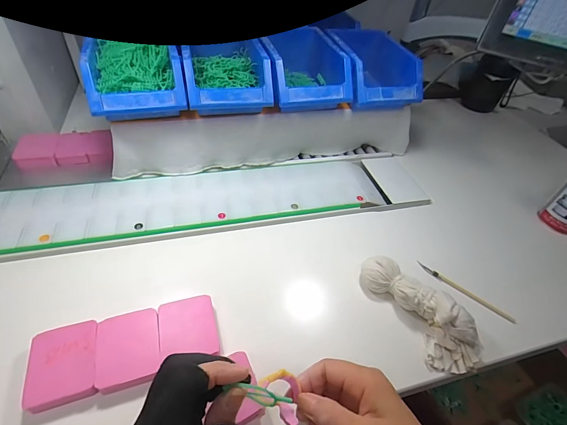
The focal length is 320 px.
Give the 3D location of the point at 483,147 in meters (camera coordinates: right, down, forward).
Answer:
(0.539, -0.176, 0.851)

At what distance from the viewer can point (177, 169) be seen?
52.6cm

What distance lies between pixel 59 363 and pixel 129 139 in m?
0.304

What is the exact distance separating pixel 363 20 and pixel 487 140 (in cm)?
54.5

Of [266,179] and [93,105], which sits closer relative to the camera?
[93,105]

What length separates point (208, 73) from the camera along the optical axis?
478mm

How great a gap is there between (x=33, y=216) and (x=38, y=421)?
266mm

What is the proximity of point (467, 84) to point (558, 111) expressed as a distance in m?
0.405

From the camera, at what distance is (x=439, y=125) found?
0.837 meters

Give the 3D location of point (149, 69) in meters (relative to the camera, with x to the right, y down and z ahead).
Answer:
(-0.189, -0.203, 0.447)

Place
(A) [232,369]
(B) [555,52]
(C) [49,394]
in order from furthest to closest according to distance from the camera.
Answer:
(B) [555,52] → (C) [49,394] → (A) [232,369]

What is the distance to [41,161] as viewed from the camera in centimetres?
51.2

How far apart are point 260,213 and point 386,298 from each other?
214 millimetres

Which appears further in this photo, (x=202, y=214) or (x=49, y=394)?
(x=202, y=214)

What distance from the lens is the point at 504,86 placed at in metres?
0.806

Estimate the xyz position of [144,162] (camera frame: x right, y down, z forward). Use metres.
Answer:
(-0.221, -0.079, 0.504)

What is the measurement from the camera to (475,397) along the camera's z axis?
589 mm

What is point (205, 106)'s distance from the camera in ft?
1.484

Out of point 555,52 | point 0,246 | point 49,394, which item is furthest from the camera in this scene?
point 555,52

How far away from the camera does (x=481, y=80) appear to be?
0.834 metres

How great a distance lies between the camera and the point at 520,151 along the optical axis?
78.8cm

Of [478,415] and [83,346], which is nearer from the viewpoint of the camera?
[83,346]

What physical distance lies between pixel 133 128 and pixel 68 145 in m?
0.158
